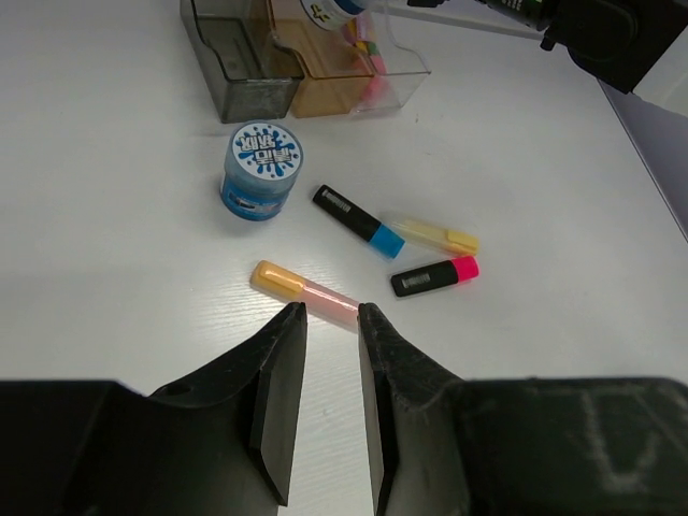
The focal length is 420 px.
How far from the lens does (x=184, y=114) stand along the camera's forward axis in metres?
0.42

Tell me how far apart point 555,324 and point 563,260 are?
0.318ft

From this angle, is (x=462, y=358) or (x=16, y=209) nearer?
(x=16, y=209)

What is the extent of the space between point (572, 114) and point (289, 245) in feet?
1.86

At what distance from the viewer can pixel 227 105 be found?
41.0 centimetres

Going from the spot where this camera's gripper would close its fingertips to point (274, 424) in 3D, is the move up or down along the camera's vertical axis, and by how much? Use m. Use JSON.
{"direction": "down", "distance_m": 0.019}

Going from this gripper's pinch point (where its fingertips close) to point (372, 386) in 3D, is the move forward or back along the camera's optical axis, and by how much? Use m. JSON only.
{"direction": "back", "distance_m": 0.064}

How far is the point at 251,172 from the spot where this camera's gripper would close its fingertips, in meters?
0.22

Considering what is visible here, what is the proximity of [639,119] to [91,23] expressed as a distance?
0.87m

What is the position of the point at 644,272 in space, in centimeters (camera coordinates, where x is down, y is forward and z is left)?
(1.2, 59.7, -42.6)

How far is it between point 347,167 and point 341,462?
0.30 m

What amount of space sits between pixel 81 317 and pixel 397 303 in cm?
27.3

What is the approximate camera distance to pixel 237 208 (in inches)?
14.91

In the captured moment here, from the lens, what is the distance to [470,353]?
0.43 meters

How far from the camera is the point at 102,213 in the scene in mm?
349

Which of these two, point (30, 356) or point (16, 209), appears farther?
point (16, 209)

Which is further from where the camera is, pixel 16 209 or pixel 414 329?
pixel 414 329

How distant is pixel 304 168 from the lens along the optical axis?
1.461 feet

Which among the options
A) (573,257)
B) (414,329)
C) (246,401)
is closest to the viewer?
(246,401)

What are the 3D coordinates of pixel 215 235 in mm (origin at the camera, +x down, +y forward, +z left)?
(-25, 379, 118)

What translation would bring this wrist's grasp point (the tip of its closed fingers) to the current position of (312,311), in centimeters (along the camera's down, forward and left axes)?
(2.7, 23.6, 2.6)

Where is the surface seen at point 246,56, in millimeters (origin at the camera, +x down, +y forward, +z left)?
(-236, 474, 114)

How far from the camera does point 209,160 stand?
40.6cm

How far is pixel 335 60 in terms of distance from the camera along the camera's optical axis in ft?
1.65

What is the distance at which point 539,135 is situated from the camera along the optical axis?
2.074 ft

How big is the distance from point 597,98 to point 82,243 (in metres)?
0.83

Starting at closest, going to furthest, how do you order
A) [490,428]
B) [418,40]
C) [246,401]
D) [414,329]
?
[490,428] < [246,401] < [414,329] < [418,40]
